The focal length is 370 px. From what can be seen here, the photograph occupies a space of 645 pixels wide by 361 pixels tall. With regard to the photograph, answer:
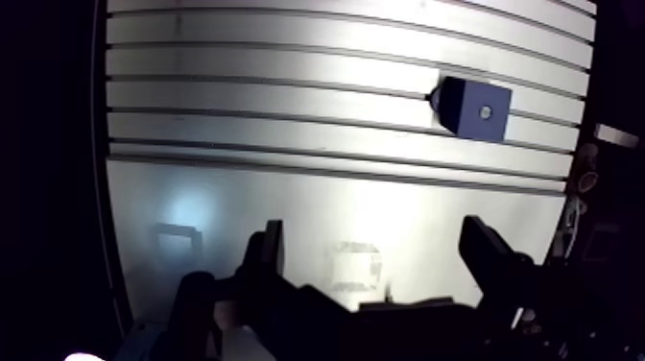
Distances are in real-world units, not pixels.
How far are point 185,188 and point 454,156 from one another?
41.6cm

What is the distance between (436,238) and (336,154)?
218 millimetres

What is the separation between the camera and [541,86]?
1.636 feet

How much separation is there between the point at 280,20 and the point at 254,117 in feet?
0.472

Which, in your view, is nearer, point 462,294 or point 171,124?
point 171,124

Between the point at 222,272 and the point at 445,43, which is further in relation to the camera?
the point at 222,272

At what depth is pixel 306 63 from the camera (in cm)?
49.1

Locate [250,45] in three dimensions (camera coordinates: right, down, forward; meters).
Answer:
(-0.081, -0.194, 0.487)

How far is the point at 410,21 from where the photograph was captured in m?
0.466

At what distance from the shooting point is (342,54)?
0.488 m

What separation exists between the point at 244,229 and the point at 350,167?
0.630 feet

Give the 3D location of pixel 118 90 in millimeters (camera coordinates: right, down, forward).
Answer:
(-293, -145, 502)

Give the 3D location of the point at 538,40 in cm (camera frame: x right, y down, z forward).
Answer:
(36.3, -22.6, 46.5)

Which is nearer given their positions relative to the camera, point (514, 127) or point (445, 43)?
point (445, 43)

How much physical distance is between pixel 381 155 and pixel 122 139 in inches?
16.02

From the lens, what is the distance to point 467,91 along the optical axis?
17.01 inches

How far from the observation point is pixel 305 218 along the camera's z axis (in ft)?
1.841

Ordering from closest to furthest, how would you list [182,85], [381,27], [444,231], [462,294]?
[381,27]
[182,85]
[444,231]
[462,294]

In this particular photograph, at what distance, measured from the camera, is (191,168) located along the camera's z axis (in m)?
0.533

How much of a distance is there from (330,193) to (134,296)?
0.421m

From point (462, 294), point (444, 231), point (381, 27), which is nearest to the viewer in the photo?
point (381, 27)

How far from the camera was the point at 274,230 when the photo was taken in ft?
0.499

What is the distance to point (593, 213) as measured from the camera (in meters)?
1.624
